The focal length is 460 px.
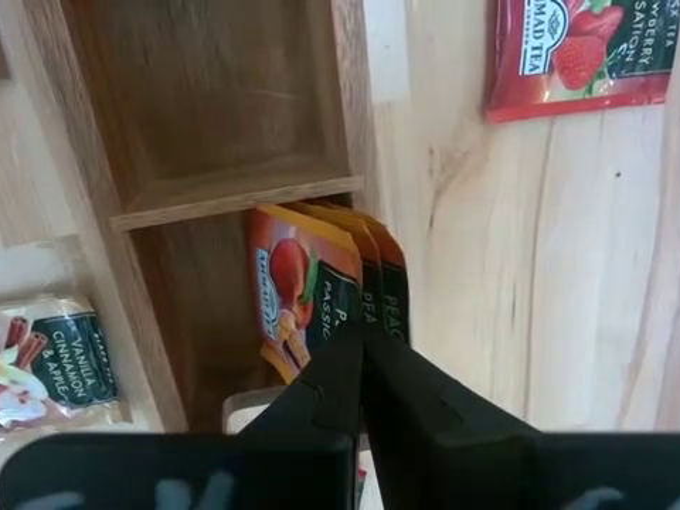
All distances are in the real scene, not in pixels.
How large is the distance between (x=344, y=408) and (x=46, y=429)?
0.18 metres

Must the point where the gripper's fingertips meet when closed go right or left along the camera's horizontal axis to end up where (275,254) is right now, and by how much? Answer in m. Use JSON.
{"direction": "left", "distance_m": 0.024}

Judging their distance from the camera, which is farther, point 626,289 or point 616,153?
point 626,289

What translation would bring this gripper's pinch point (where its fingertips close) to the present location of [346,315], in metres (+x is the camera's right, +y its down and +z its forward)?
(-0.003, -0.005, 0.005)

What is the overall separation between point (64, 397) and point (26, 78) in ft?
0.40

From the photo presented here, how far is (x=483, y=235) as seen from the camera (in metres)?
0.20

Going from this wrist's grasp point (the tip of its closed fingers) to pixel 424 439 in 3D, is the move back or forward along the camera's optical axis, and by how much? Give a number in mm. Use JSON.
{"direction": "back", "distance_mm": 48}

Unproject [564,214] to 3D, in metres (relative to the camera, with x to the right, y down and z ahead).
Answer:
(0.098, -0.018, 0.206)

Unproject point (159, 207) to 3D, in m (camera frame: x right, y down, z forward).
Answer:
(-0.049, -0.013, 0.123)

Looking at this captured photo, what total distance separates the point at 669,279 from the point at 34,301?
11.17 inches

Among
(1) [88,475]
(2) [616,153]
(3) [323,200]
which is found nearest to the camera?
(1) [88,475]

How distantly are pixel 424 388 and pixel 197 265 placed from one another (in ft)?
0.40

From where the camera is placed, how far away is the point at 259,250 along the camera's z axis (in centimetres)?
14.8

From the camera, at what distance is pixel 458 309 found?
212mm

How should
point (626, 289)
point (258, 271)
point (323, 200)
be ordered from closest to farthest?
point (323, 200) < point (258, 271) < point (626, 289)

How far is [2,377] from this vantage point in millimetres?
173

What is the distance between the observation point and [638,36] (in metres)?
0.18

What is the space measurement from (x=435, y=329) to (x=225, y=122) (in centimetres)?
12.8

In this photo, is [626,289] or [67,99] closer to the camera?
[67,99]

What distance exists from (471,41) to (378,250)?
10.8 centimetres

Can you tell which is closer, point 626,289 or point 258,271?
point 258,271

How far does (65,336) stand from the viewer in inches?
6.84

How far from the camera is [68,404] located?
0.18 m

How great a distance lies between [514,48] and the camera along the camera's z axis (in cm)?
17.1

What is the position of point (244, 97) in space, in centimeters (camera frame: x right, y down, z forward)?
(-3.2, -5.3, 15.4)

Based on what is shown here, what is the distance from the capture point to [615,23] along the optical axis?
176 millimetres

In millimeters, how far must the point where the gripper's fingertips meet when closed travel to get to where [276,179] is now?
56
